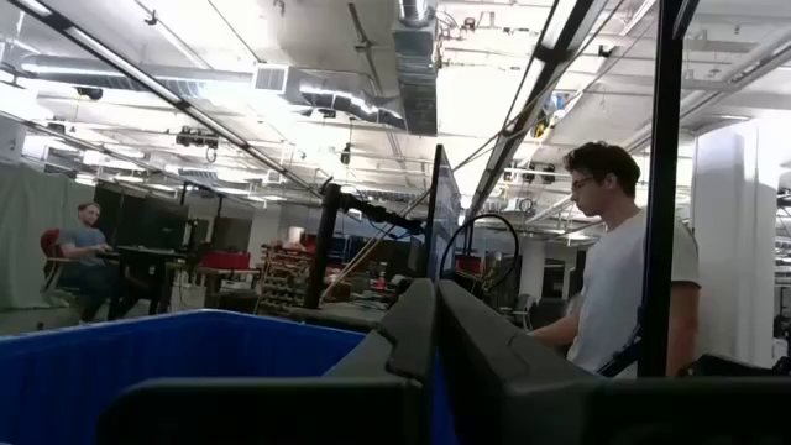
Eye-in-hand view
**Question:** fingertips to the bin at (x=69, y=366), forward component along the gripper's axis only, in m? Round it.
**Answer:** 0.21m

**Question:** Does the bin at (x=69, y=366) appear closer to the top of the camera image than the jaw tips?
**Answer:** no

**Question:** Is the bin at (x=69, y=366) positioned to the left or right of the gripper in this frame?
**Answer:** left

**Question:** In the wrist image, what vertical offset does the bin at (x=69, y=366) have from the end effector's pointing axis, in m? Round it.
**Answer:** 0.20m down

